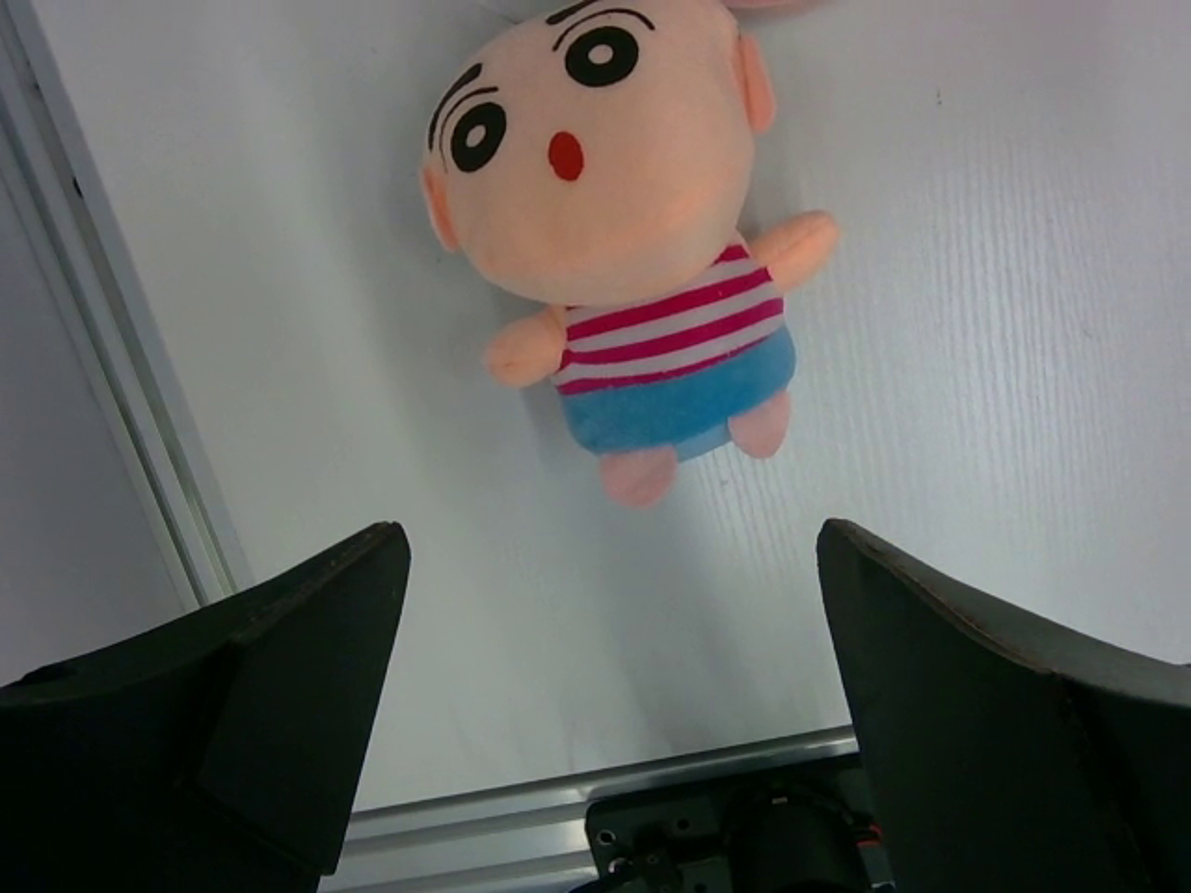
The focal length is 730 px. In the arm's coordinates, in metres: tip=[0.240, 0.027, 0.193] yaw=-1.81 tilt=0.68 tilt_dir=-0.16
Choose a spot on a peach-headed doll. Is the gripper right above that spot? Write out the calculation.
Peach-headed doll: pixel (588, 166)
Going straight down, the gripper lands at: (633, 438)
Gap right in the picture: about -0.012 m
Gap up in the picture: about 0.088 m
Picture right, in the arm's axes = (cos(yaw), sin(yaw)) = (cos(-1.81), sin(-1.81)) = (-0.237, -0.972)
Picture up, in the arm's axes = (-sin(yaw), cos(yaw)) = (0.972, -0.237)
Move = gap right * picture right + gap up * picture up = -0.012 * (-0.237, -0.972) + 0.088 * (0.972, -0.237) = (0.088, -0.009) m
Target = tip + move = (0.240, 0.027) + (0.088, -0.009) = (0.328, 0.018) m
Length of the move = sqrt(0.088^2 + (-0.009)^2) = 0.088 m
Lined up (within 0.02 m)? 0.088 >= 0.02, so no
